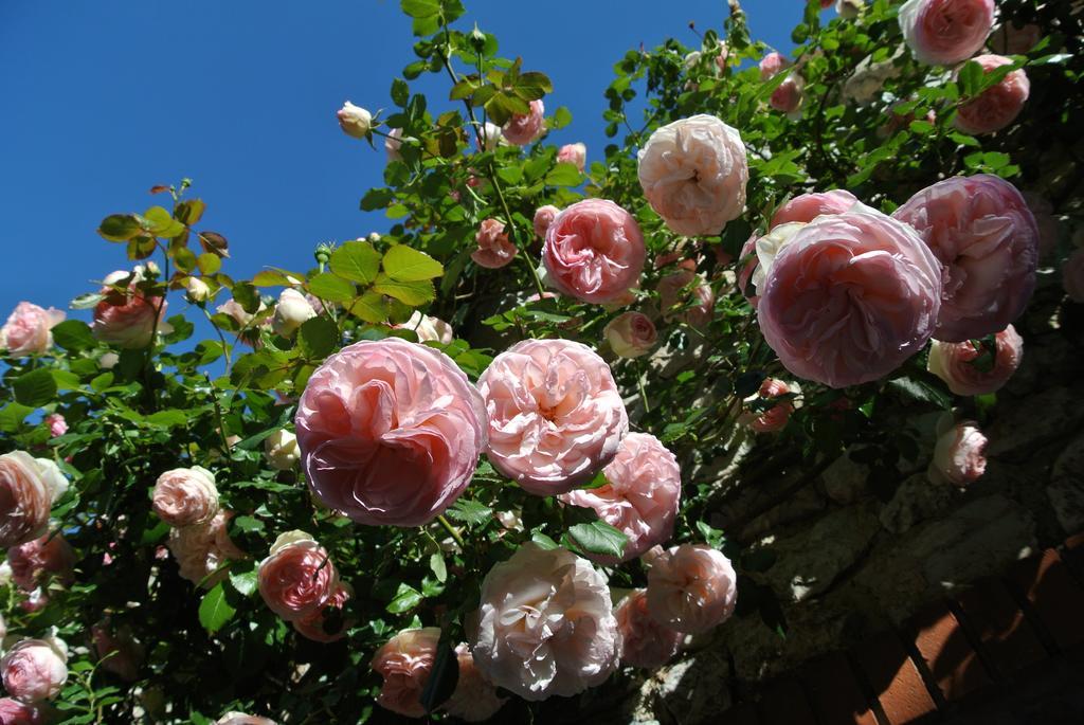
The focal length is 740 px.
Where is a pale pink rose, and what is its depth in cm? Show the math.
Location: (390, 433)
Edge pixels: (301, 400), (476, 463)
Span in the image = sqrt((476 - 301)**2 + (463 - 400)**2) = 186 px
Real span ~ 10.0 cm
Depth = focal length * real span / span in the image = 740 * 10.0 / 186 = 39.8 cm
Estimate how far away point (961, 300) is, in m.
0.475
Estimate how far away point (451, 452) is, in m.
0.395
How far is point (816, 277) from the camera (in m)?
0.436
